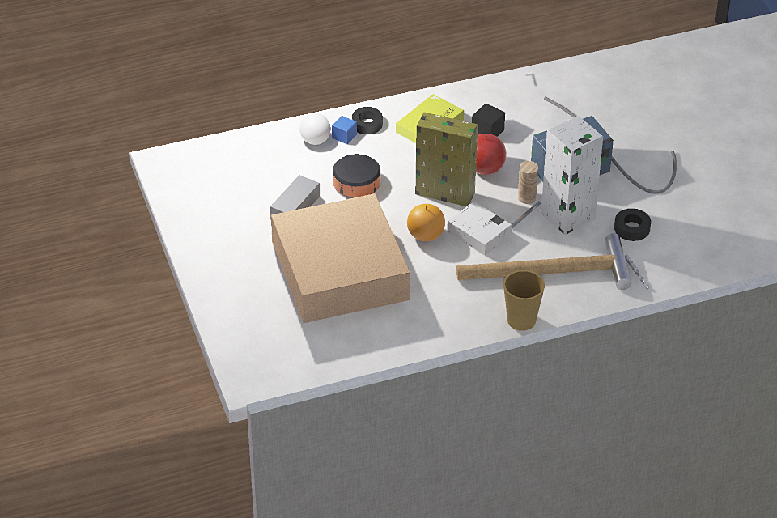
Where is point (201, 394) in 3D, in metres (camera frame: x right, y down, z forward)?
(-0.397, 0.287, 4.558)

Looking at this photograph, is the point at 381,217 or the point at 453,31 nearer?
the point at 381,217

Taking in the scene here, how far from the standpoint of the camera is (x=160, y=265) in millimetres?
4836

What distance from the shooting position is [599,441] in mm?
3482

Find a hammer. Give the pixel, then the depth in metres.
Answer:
[558, 265], 3.638 metres

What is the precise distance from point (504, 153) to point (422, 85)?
1.51m

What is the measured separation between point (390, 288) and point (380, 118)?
0.46 meters

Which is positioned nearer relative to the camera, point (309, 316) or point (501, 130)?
point (309, 316)

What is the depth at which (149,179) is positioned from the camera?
3.82 meters

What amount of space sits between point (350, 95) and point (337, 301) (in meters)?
1.76

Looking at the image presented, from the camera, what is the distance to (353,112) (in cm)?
392.3

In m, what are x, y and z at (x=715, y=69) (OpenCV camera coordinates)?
(0.614, -0.357, 4.046)

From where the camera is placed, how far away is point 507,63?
5.35 meters

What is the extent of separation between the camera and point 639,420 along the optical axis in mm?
3479

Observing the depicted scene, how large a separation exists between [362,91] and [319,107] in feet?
0.40

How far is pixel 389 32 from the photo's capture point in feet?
17.83

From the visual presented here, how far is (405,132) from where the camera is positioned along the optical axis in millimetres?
3894

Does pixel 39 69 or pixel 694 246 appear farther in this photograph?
pixel 39 69
